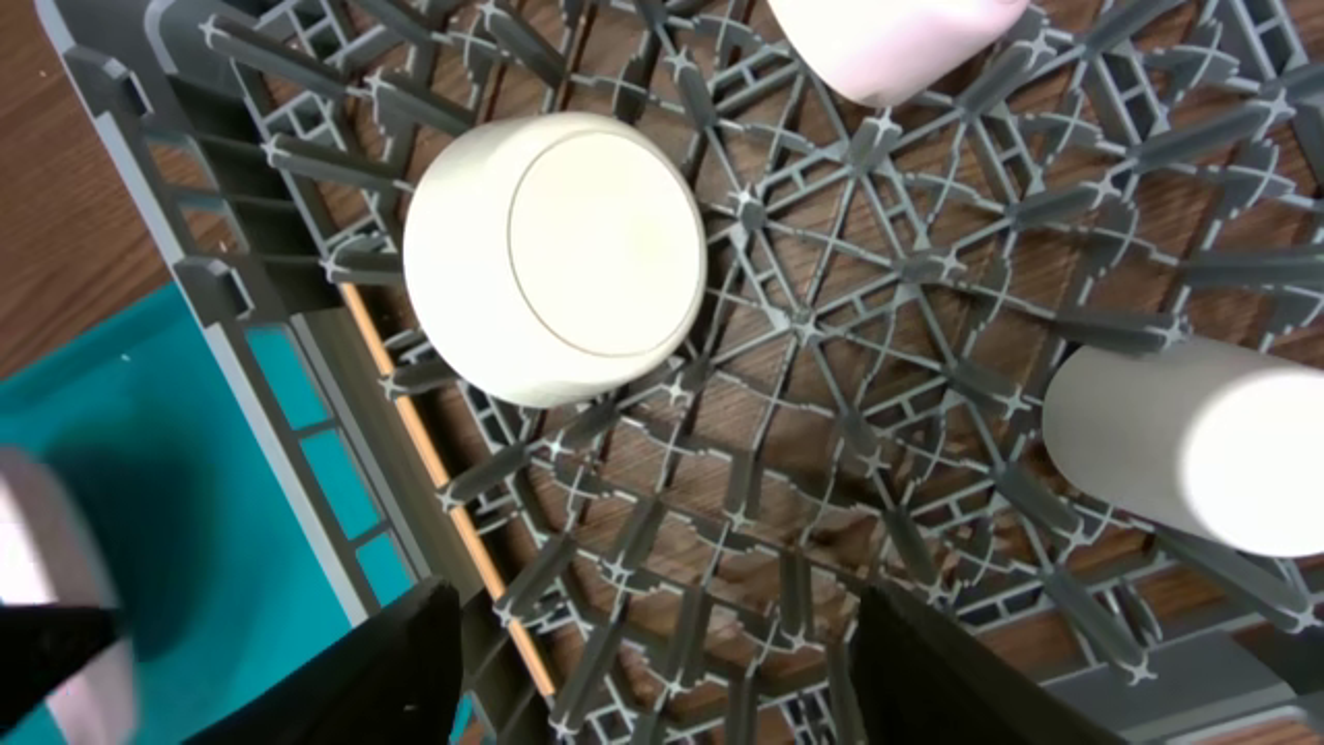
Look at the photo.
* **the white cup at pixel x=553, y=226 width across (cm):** 11.2
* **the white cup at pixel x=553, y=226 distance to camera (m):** 0.227
